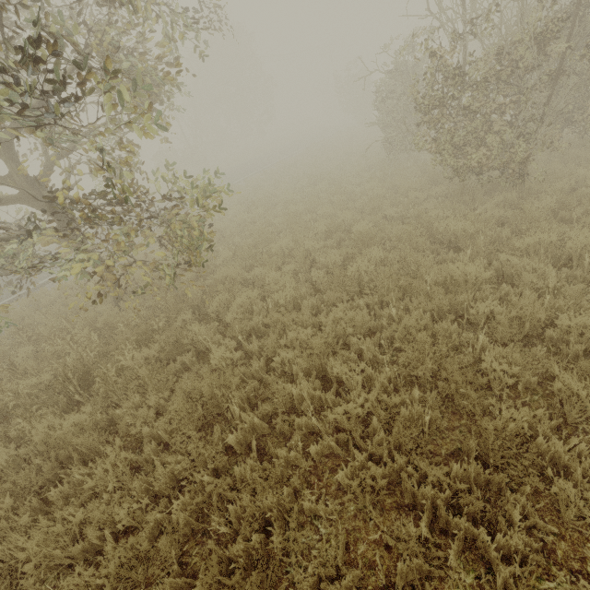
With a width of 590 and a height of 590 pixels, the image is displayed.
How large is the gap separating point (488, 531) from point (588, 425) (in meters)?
1.62

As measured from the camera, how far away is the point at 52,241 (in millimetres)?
4477

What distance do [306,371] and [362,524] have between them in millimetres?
1960

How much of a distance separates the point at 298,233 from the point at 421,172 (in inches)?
259

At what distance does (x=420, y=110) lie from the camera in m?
7.41

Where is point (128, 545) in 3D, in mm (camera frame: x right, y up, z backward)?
(-1547, -2327, -2742)

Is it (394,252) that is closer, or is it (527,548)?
(527,548)

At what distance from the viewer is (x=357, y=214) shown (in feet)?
29.4

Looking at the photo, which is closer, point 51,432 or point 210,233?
point 51,432

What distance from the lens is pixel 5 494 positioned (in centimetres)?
368

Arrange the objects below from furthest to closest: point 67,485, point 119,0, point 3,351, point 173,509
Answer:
1. point 3,351
2. point 119,0
3. point 67,485
4. point 173,509

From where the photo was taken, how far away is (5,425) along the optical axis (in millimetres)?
5348

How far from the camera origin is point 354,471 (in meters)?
3.12

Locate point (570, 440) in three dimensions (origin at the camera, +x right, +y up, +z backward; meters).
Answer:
(2.66, -1.40, -2.85)

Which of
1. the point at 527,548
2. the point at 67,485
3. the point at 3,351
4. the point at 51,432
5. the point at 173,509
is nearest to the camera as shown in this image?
the point at 527,548

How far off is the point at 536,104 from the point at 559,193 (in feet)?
6.92

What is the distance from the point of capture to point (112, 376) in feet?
16.1

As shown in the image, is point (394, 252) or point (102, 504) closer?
point (102, 504)

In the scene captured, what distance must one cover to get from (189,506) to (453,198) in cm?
873

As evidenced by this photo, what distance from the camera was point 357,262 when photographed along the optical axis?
6336 mm

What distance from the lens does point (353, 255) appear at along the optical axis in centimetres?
756

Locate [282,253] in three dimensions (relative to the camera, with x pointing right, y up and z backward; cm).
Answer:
(-33, 113, -792)
